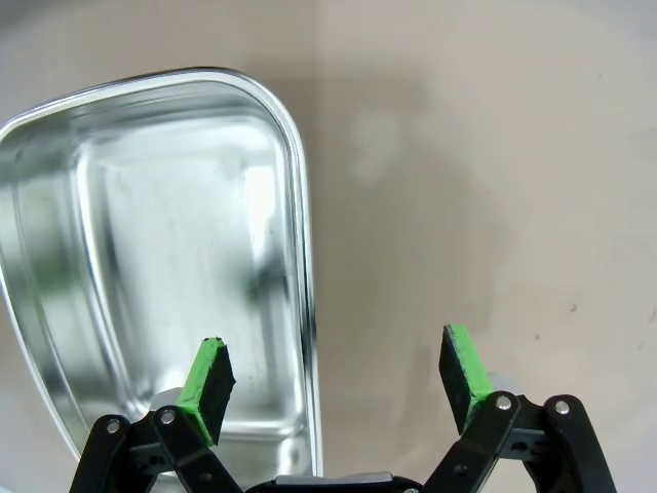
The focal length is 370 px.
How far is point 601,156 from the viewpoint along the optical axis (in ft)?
0.472

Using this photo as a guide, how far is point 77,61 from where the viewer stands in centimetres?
12.9

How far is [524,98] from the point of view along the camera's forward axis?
137 mm

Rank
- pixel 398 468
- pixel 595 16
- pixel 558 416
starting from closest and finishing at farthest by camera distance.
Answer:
pixel 558 416
pixel 595 16
pixel 398 468

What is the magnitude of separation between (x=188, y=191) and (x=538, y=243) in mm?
161

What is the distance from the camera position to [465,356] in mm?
113

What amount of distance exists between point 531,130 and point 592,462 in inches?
5.26

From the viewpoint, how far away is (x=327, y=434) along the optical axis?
193 millimetres

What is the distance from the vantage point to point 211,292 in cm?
16.3

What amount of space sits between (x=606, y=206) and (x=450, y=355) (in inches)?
4.70

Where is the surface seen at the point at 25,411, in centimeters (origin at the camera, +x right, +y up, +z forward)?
(-23.7, -12.3, 19.9)

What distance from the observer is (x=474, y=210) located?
153 mm

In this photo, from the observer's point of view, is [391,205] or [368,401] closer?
[391,205]

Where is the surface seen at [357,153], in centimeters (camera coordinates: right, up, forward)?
(1.1, 4.0, 14.6)

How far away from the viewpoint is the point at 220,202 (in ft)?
0.493

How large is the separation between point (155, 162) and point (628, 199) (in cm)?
23.4

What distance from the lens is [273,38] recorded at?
13.1 cm

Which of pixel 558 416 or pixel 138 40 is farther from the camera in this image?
pixel 138 40

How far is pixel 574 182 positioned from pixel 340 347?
5.47 inches

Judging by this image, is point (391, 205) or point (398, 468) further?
point (398, 468)

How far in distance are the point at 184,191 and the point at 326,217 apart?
0.203 ft

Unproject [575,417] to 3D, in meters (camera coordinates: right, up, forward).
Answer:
(0.065, -0.043, 0.076)

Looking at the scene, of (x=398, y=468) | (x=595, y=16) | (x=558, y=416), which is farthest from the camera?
(x=398, y=468)
